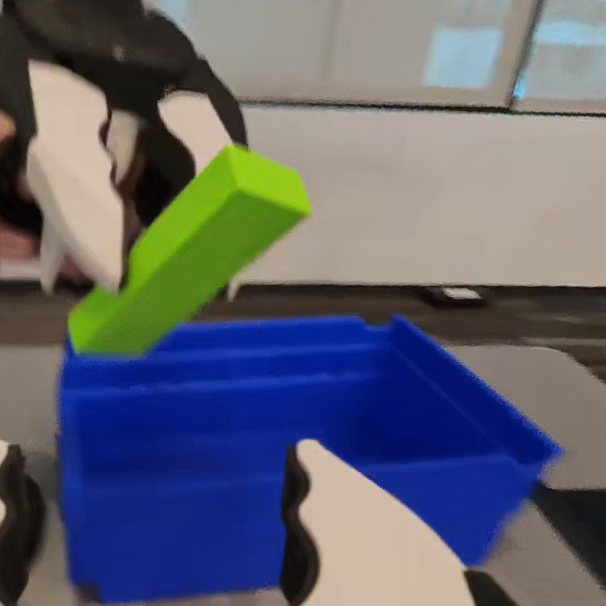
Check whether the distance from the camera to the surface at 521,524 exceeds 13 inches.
yes
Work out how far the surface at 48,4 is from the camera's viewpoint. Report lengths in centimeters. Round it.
26 centimeters
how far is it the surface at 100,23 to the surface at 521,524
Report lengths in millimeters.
430 millimeters
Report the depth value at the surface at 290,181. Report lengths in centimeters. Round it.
20 centimeters
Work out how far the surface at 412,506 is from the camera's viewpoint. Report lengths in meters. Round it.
0.38 meters
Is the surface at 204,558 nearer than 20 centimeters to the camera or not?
no
